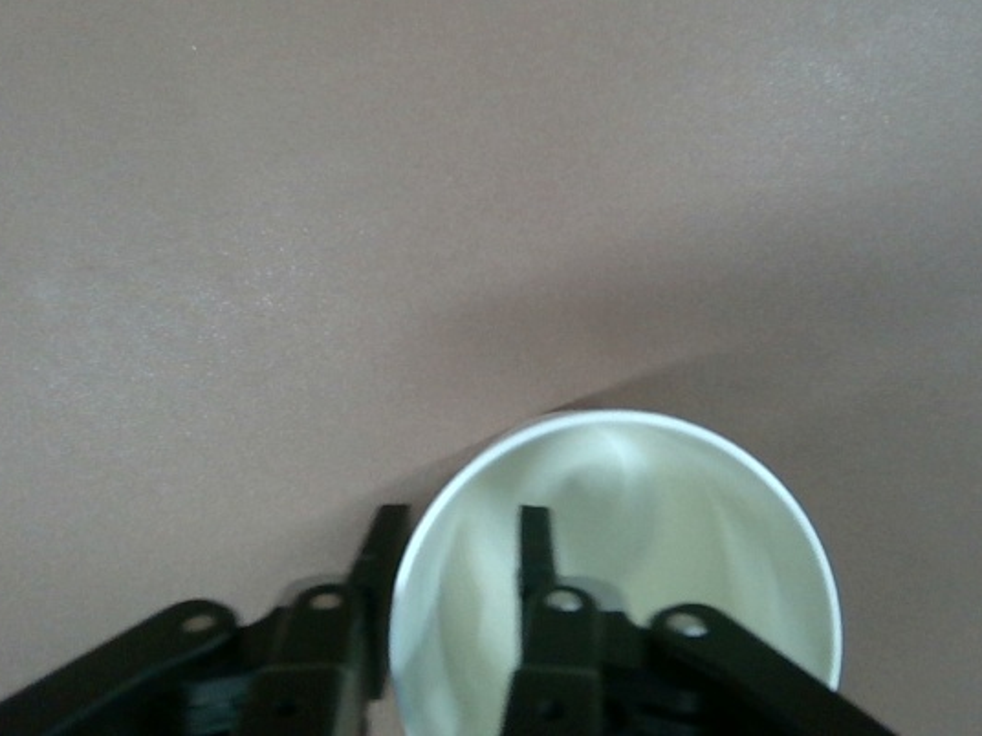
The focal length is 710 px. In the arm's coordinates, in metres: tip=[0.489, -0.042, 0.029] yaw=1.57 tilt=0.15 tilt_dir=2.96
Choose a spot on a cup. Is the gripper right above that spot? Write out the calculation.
Cup: at (669, 515)
Where the gripper would land: (463, 556)
Error right in the image ≈ 0.053 m
Error up in the image ≈ 0.008 m
Image right, in the arm's axes = (cos(yaw), sin(yaw)) = (cos(1.57), sin(1.57)) = (0.001, 1.000)
Image up, in the arm's axes = (-sin(yaw), cos(yaw)) = (-1.000, 0.001)
Move = error right × image right + error up × image up = 0.053 × (0.001, 1.000) + 0.008 × (-1.000, 0.001) = (-0.008, 0.053) m
Target = tip + move = (0.489, -0.042) + (-0.008, 0.053) = (0.481, 0.011) m
Distance to move = √((-0.008)² + 0.053²) = 0.054 m
Lined up (within 0.02 m)? 0.054 ≥ 0.02, so no
